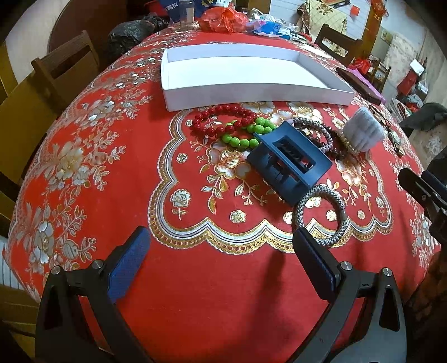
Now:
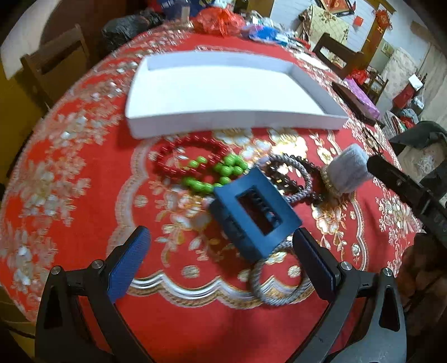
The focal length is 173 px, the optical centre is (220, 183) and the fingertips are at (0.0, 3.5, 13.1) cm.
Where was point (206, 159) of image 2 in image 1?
[240, 121]
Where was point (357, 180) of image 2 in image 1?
[370, 136]
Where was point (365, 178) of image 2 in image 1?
[377, 134]
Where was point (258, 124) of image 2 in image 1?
[278, 97]
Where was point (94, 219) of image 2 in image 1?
[131, 179]
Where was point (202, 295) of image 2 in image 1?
[250, 240]
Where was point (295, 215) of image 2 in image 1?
[326, 157]
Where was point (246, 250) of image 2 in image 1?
[287, 192]
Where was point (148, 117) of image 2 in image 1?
[183, 88]
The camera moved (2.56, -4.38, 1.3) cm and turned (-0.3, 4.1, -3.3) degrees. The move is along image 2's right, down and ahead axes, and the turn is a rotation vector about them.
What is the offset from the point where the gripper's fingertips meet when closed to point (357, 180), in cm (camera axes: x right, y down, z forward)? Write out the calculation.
Same point in image 1: (370, 136)
Lens distortion: too large to triangulate
Depth ≈ 14.0 cm
Right of the camera ≈ 14.4 cm
Down from the camera ≈ -0.3 cm
Offset = (right, down, depth) − fingertips = (14.4, -0.3, 14.0) − (0.0, 3.5, 13.1) = (14.4, -3.8, 0.9) cm
Is that point where the fingertips would close? no
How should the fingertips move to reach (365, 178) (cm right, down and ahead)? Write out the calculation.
Same point in image 1: (377, 134)
Lens distortion: too large to triangulate
Depth ≈ 13.5 cm
Right of the camera ≈ 15.4 cm
Down from the camera ≈ -0.5 cm
Offset = (right, down, depth) − fingertips = (15.4, -0.5, 13.5) − (0.0, 3.5, 13.1) = (15.4, -4.0, 0.4) cm
Is that point where the fingertips would close? no
